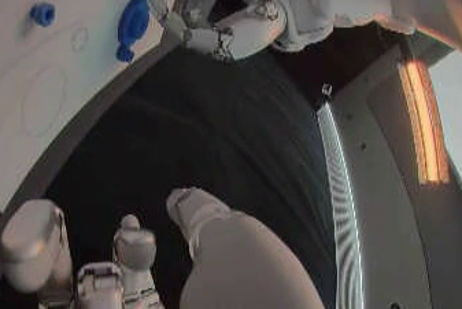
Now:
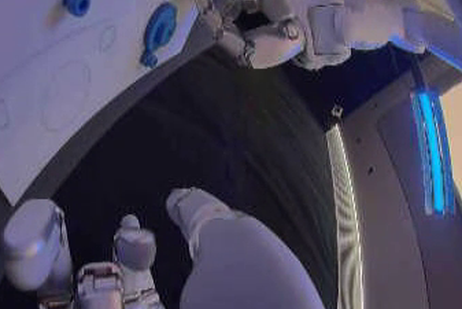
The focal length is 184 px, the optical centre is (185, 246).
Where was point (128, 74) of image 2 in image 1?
[105, 72]
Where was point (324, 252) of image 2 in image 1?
[320, 230]
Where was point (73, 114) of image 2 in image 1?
[53, 117]
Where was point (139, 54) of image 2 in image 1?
[114, 50]
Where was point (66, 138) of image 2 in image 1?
[49, 140]
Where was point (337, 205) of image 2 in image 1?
[332, 183]
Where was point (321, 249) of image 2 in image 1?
[317, 228]
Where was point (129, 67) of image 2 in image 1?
[106, 65]
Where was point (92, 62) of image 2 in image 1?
[67, 65]
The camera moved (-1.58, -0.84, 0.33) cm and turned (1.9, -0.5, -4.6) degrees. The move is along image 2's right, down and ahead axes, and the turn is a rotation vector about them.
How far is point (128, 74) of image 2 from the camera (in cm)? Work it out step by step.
Same point in image 1: (105, 72)
Lens distortion: too large to triangulate
Depth: about 21.4 cm
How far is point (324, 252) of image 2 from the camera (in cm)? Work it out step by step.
Same point in image 1: (320, 230)
Lens distortion: too large to triangulate
Depth: about 148.4 cm
